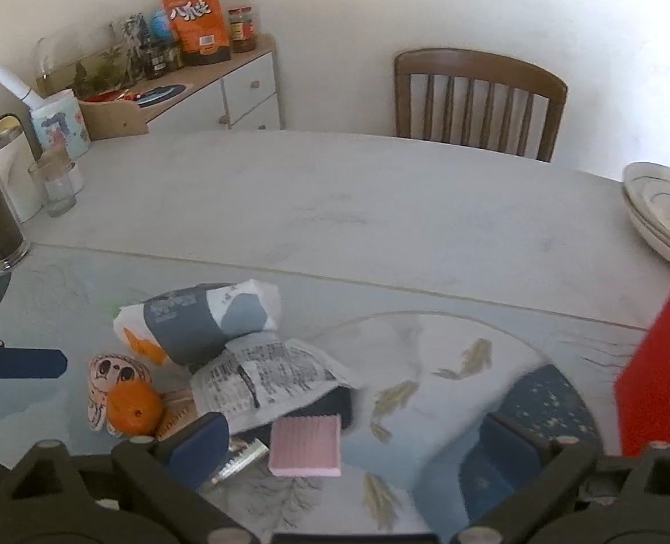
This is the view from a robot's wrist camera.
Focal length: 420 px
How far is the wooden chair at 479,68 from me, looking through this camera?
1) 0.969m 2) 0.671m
1
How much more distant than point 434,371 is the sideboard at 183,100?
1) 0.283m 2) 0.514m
2
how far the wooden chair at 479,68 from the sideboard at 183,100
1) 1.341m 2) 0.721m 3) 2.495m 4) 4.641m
2
